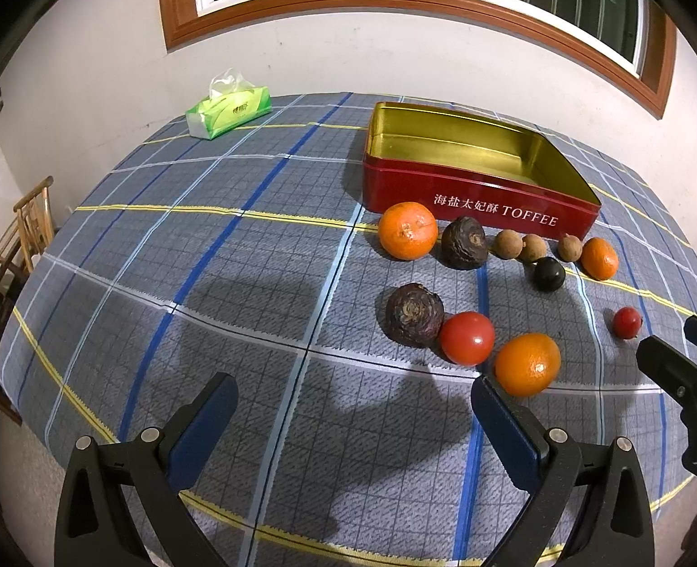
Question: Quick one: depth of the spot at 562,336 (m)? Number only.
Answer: 0.152

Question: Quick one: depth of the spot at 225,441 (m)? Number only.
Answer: 0.123

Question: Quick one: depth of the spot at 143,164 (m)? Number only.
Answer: 0.357

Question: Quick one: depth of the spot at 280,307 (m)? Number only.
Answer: 0.176

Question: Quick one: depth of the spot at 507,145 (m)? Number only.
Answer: 0.302

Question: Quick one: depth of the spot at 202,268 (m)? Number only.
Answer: 0.198

